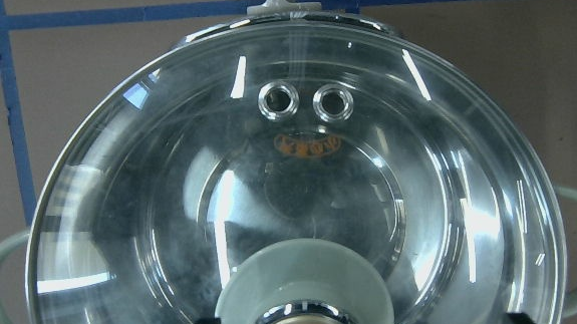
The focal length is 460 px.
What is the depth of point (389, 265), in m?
0.25
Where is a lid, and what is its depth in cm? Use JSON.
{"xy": [413, 189], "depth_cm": 23.8}
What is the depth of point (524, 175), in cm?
20.7
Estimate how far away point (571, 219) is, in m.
0.35
